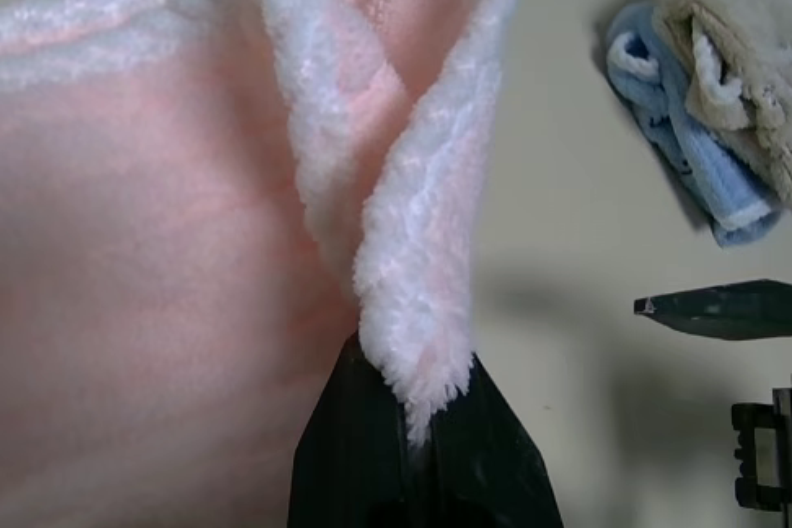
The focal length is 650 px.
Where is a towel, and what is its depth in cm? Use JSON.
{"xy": [644, 72], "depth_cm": 36.5}
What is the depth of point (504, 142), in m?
0.31
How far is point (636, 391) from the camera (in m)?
0.30
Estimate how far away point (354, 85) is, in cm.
13.0
